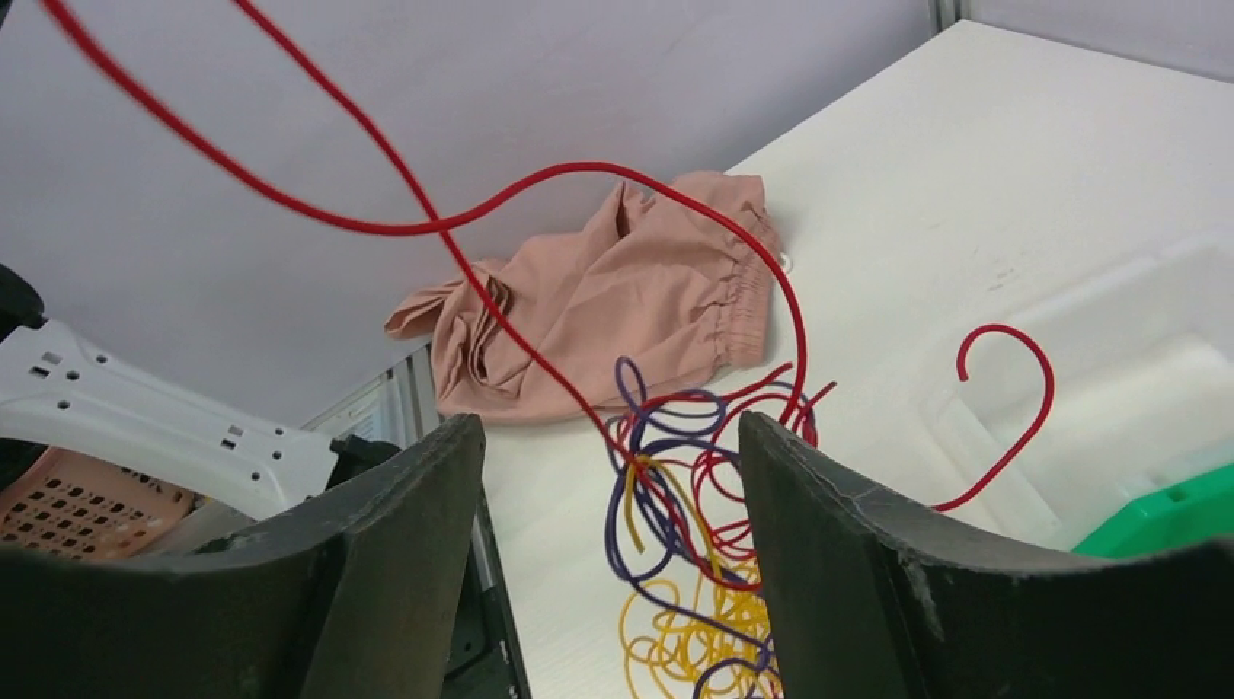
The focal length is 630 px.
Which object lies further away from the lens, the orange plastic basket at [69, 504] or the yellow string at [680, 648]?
The orange plastic basket
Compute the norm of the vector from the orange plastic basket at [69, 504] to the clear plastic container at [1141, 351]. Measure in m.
About 0.993 m
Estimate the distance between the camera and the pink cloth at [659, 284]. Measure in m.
About 0.562 m
